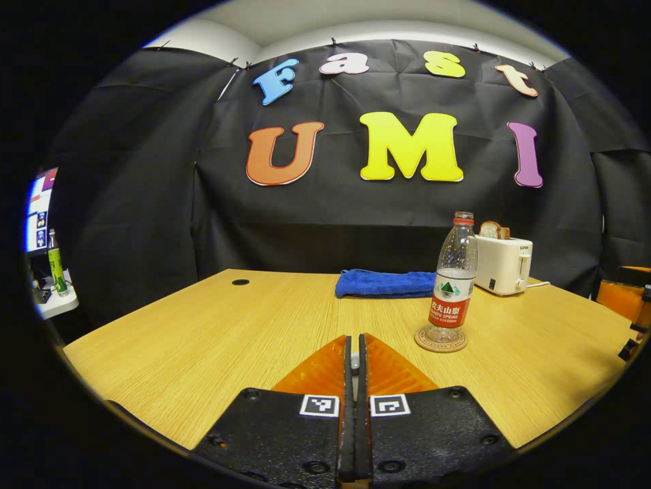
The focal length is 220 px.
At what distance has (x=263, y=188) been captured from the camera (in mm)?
755

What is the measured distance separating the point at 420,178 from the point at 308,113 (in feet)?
1.770

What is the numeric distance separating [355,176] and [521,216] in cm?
60.8

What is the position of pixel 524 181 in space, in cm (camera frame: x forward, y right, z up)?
(47.4, 66.5, 25.7)

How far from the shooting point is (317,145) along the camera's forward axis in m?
0.709

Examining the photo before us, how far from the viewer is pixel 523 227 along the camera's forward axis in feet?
1.690

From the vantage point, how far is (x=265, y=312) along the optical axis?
408mm

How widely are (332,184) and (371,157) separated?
0.164 m

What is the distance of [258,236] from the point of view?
2.515ft

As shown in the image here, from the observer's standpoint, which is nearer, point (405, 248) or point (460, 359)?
point (460, 359)

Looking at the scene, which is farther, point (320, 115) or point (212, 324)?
point (320, 115)

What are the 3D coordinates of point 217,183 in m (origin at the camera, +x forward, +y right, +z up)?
(0.783, -0.453, 0.283)

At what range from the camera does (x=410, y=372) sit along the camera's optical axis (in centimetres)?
9.1

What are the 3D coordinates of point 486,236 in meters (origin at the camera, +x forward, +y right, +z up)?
(0.485, 0.447, 0.031)

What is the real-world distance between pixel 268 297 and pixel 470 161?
2.479 feet

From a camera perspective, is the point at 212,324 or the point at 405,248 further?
the point at 405,248

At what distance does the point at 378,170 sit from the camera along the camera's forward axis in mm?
644

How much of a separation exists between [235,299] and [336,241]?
14.59 inches

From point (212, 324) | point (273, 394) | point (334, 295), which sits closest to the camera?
point (273, 394)

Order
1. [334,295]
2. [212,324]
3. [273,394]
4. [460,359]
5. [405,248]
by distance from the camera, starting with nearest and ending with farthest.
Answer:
[273,394], [460,359], [212,324], [334,295], [405,248]

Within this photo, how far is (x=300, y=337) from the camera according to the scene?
31.3 cm

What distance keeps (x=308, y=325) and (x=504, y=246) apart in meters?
0.471

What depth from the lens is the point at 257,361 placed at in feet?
0.788
